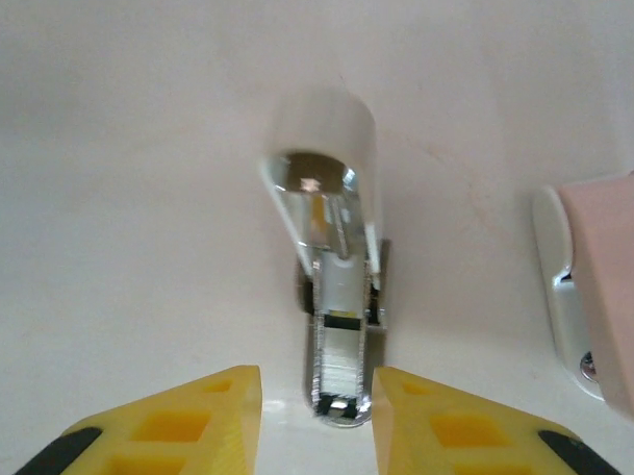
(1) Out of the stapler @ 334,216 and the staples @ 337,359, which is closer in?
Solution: stapler
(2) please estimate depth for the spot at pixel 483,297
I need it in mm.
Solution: 133
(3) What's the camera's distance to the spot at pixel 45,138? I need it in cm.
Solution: 17.1
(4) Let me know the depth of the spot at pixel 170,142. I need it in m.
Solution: 0.157
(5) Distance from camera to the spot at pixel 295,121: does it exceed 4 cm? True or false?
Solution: true
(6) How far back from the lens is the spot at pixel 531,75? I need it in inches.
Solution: 5.0
